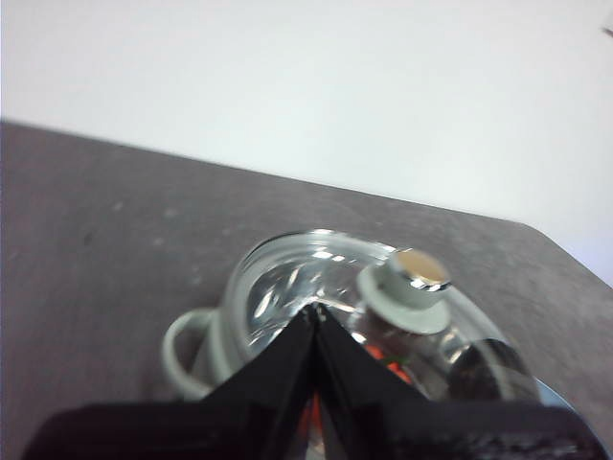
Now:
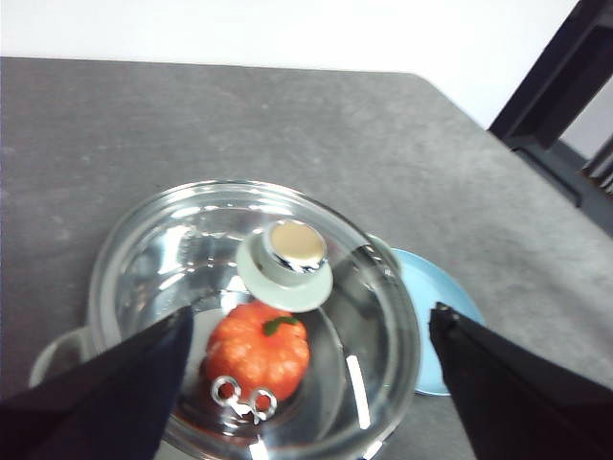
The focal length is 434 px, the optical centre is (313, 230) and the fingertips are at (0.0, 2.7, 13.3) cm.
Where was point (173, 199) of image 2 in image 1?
[307, 241]
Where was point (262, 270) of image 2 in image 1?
[384, 289]
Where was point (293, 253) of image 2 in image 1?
[417, 273]
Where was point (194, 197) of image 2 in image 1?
[325, 244]
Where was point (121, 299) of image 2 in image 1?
[249, 304]
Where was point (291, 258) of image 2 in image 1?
[414, 276]
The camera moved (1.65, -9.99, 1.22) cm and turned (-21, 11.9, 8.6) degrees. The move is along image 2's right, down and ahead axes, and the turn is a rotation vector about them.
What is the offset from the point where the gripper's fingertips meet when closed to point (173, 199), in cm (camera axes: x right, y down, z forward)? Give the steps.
Same point in image 1: (307, 241)
Lens distortion: small
With the camera's turn undone = (307, 241) rotated by (21, -11.9, -8.6) degrees = (200, 82)
Parallax in y = 82 - 199 = -117 px
Pixels from centre = 82 - 230 = -148 px
Depth = (focal length × move down - pixels from centre × move ahead) / parallax = (434 × (-9.99) - (-148) × 1.22) / (-117) = (-4335.66 - (-180.56)) / (-117) = -4155.1 / (-117) = 35.5 cm
Right of the camera = (x - centre x) × depth / focal length = (173 - 313) × 35.5 / 434 = -11.5 cm
Down from the camera = (y - centre y) × depth / focal length = (199 - 230) × 35.5 / 434 = -2.5 cm
Offset = (right, down, depth) - fingertips = (-11.5, -2.5, 35.5) - (0.0, 2.7, 13.3) = (-11.5, -5.2, 22.2) cm
Between the fingers? no
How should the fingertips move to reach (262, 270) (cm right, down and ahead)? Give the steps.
Same point in image 1: (384, 289)
Lens distortion: small
With the camera's turn undone = (384, 289) rotated by (21, -11.9, -8.6) degrees = (289, 123)
Parallax in y = 123 - 270 = -147 px
Pixels from centre = 123 - 230 = -107 px
Depth = (focal length × move down - pixels from centre × move ahead) / parallax = (434 × (-9.99) - (-107) × 1.22) / (-147) = (-4335.66 - (-130.54)) / (-147) = -4205.12 / (-147) = 28.6 cm
Right of the camera = (x - centre x) × depth / focal length = (262 - 313) × 28.6 / 434 = -3.4 cm
Down from the camera = (y - centre y) × depth / focal length = (270 - 230) × 28.6 / 434 = 2.6 cm
Offset = (right, down, depth) - fingertips = (-3.4, 2.6, 28.6) - (0.0, 2.7, 13.3) = (-3.4, -0.1, 15.3) cm
Between the fingers? no
